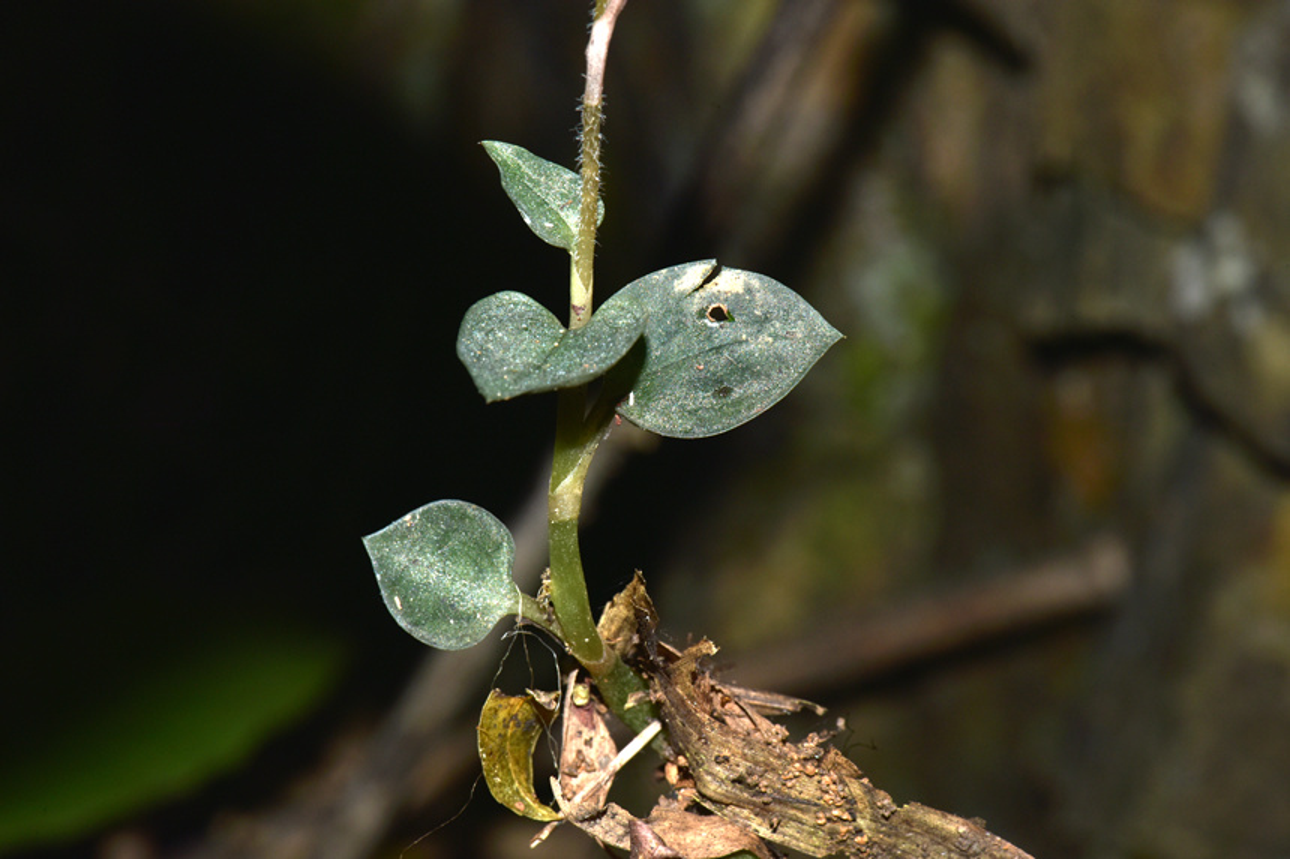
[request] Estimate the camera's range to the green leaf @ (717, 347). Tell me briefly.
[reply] That's 159 millimeters.
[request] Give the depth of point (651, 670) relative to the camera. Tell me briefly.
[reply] I'd estimate 171 millimeters.
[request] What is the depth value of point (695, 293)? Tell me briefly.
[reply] Around 160 millimeters.
